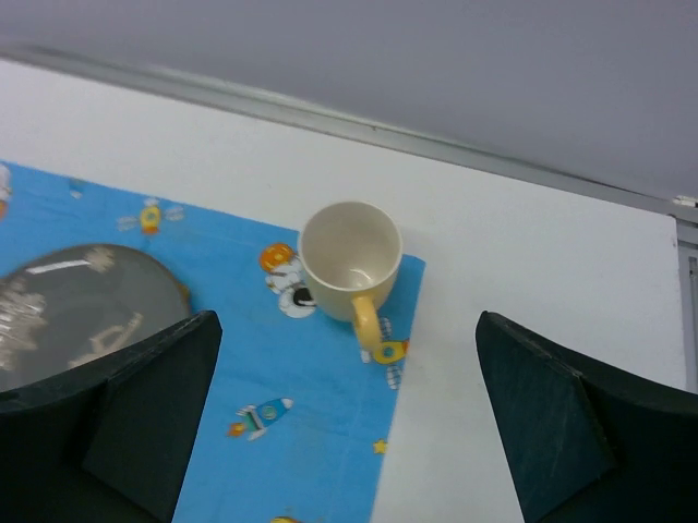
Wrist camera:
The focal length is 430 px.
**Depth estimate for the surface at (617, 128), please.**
~43.8 cm

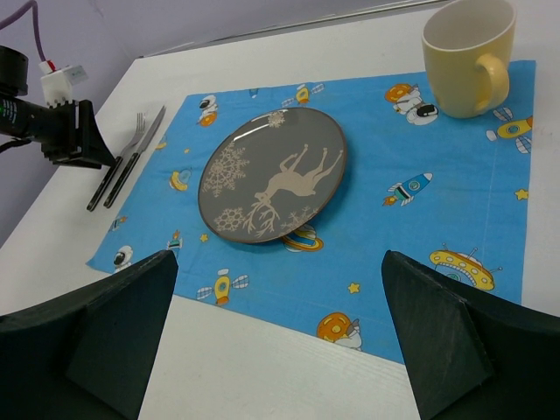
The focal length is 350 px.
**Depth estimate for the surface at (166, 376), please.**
~37.9 cm

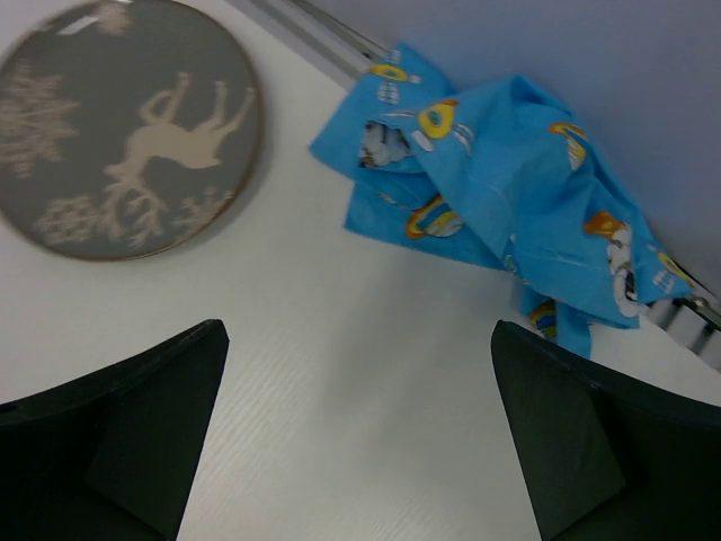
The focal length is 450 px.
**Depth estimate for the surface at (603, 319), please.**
~28.2 cm

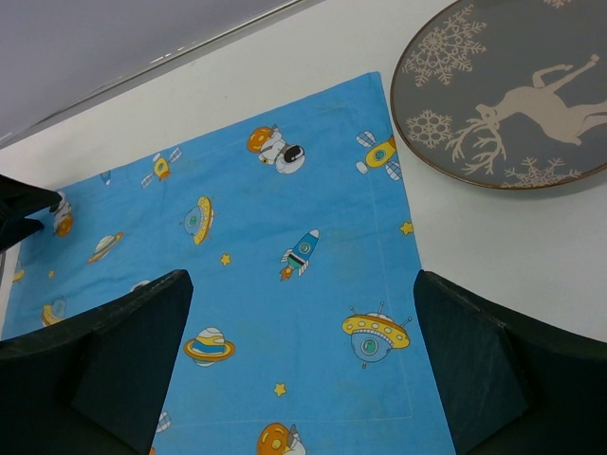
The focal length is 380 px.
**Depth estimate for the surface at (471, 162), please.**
~31.2 cm

